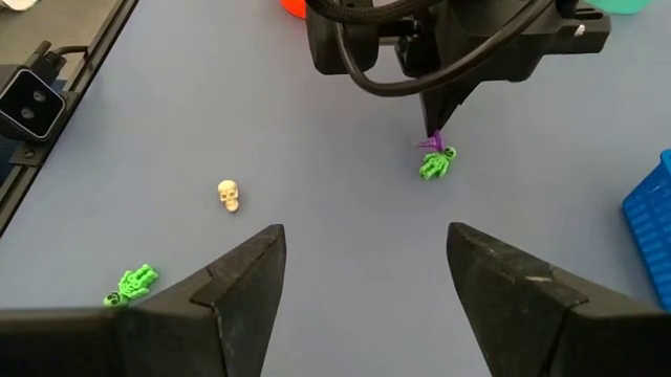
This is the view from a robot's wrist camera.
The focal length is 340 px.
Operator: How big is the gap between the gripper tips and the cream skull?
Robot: About 17.6 cm.
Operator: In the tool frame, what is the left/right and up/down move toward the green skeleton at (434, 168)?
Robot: Right by 6.9 cm, then down by 2.5 cm.
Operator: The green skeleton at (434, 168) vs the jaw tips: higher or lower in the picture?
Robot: Higher.
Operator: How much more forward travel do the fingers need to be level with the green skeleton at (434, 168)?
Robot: About 16.4 cm.
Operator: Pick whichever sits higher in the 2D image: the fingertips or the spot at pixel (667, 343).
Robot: The fingertips.
